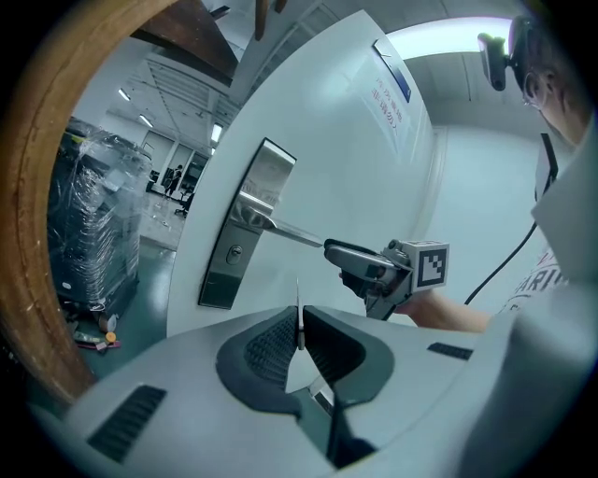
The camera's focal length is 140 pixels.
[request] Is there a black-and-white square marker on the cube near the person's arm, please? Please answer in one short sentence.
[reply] Yes, the cube has a black-and-white square marker on it.
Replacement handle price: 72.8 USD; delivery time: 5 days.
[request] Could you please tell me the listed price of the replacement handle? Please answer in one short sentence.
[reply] The replacement handle is listed at 72.8 USD.
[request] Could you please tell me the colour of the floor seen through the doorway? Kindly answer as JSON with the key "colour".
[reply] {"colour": "green"}
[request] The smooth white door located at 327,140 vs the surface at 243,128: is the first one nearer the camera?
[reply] no
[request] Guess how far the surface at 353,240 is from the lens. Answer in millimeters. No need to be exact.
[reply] It's 407 mm away.
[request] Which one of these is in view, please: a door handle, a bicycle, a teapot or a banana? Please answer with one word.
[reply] Handle
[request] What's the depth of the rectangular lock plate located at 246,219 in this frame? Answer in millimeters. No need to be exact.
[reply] About 231 mm.
